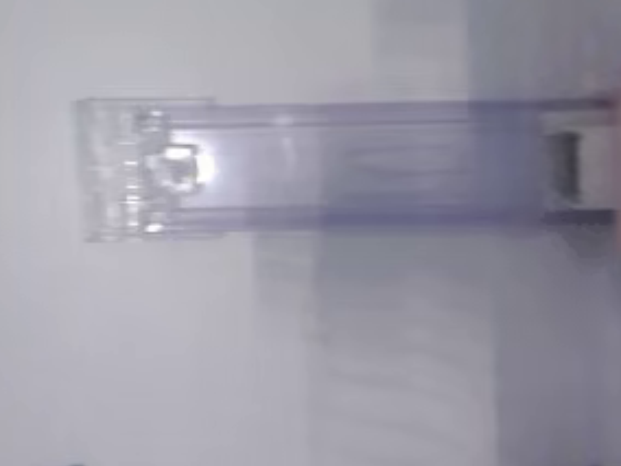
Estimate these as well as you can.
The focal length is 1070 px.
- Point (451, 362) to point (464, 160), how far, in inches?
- 2.3 inches.
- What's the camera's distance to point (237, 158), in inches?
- 11.8 inches.
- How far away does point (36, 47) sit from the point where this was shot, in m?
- 0.296 meters.
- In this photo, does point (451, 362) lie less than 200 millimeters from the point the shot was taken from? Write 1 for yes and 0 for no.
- 0
